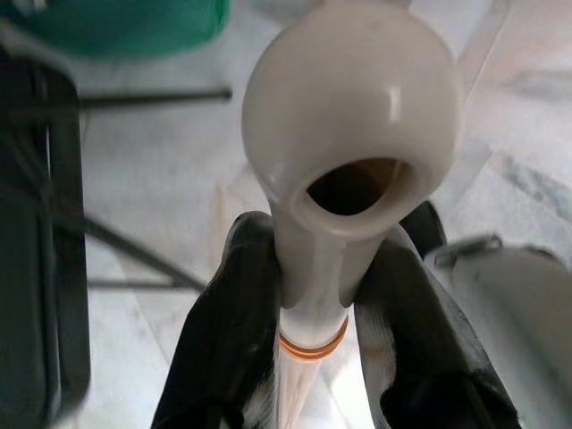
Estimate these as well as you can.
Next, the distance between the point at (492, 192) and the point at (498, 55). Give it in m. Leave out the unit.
0.227
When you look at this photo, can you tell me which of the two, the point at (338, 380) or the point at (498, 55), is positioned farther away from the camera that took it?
point at (338, 380)
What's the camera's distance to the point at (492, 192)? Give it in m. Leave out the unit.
0.620
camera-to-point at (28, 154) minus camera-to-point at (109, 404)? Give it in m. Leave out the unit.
-0.622
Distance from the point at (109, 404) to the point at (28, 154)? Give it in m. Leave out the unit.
0.871
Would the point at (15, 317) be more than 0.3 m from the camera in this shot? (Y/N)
Y.
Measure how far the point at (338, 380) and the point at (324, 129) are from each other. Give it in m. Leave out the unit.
0.751
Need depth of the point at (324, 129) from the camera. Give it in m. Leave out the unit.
0.066
